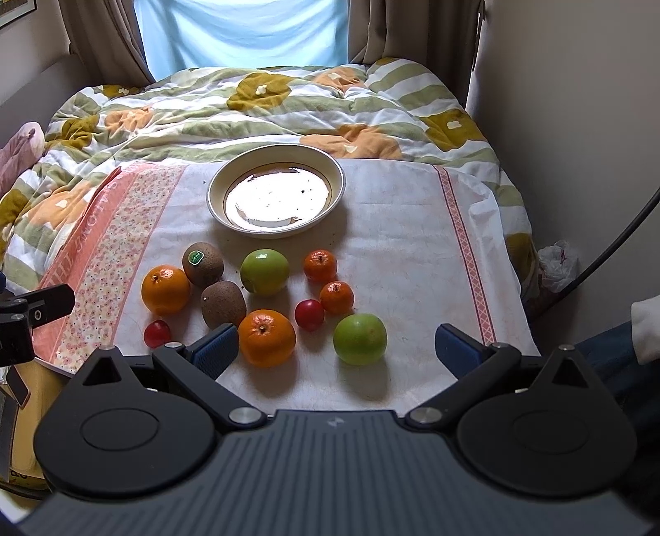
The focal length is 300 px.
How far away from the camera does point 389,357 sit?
0.31m

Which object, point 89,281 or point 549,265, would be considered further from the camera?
point 549,265

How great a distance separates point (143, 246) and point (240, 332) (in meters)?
0.24

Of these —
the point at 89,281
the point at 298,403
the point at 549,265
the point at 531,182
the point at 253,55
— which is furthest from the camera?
the point at 253,55

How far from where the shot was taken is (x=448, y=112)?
95.1 cm

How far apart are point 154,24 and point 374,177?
1.68 meters

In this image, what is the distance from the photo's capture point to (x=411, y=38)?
3.502ft

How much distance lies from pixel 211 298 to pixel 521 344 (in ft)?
1.06

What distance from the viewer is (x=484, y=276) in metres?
0.37

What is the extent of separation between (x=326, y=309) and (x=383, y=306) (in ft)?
0.22

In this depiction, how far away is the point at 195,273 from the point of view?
334 millimetres

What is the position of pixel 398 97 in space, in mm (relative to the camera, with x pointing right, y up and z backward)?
(247, 595, -1053)

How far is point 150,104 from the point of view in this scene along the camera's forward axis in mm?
1055

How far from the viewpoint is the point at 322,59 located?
139.6 centimetres

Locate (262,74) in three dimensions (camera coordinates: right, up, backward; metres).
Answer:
(-0.278, 0.705, -1.046)

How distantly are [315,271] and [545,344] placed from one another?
868 millimetres

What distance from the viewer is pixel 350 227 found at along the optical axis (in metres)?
0.42

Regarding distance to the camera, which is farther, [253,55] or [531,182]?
[253,55]

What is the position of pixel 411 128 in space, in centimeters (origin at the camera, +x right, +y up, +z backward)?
(23.6, 37.8, -85.9)

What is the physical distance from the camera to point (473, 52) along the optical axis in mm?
1108

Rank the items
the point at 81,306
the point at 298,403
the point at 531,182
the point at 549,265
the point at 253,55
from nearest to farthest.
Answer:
the point at 298,403, the point at 81,306, the point at 549,265, the point at 531,182, the point at 253,55

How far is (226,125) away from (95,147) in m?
0.59
